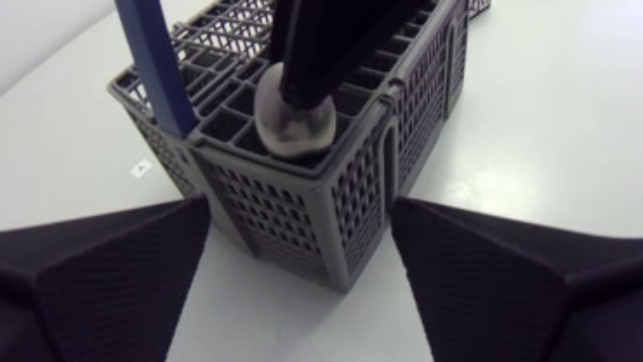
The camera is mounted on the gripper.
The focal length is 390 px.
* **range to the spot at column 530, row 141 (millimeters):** 277
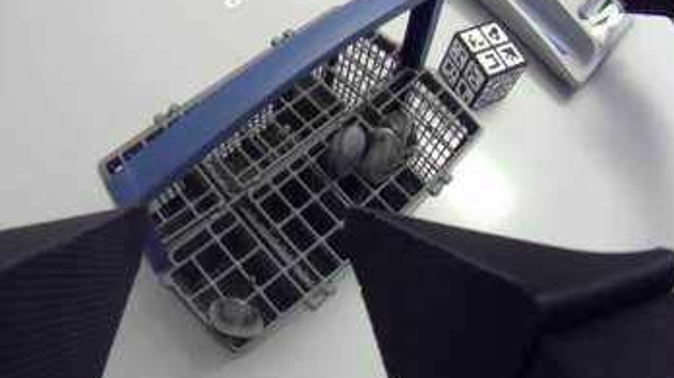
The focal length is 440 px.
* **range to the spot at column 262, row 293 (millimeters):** 232
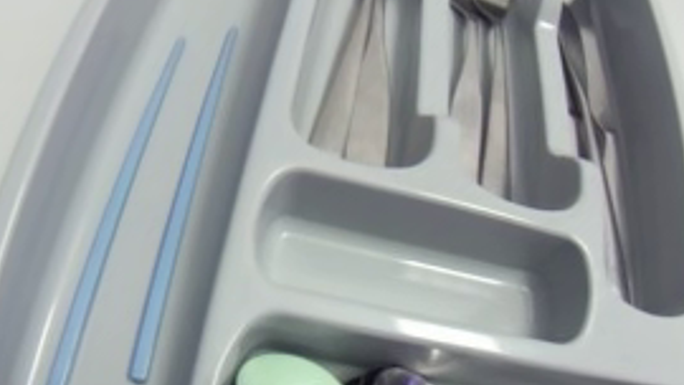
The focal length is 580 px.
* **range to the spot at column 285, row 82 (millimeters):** 211
